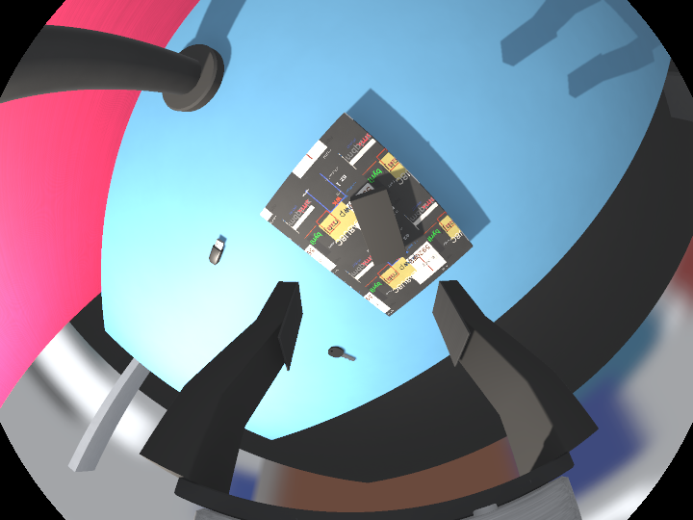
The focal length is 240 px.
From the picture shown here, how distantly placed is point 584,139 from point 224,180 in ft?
1.699

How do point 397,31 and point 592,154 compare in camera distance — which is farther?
point 592,154

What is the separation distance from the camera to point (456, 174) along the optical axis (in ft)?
0.802

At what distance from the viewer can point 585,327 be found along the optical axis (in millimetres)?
1430

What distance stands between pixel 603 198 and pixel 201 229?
0.654 metres

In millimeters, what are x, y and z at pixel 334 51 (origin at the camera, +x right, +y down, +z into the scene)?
(-13, -224, 187)

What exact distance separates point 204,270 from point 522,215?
46.5 centimetres

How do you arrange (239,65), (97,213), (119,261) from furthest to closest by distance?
(97,213) → (119,261) → (239,65)

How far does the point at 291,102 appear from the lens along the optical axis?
216 millimetres

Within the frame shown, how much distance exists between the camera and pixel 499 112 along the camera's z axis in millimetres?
203

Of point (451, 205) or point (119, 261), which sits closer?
point (451, 205)

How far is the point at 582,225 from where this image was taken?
10.00 inches

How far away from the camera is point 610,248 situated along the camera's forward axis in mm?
1053

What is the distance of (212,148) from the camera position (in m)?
0.238

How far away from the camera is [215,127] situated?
22.6cm

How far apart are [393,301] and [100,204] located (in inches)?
27.17

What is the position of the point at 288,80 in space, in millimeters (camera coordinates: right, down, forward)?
(-64, -196, 203)
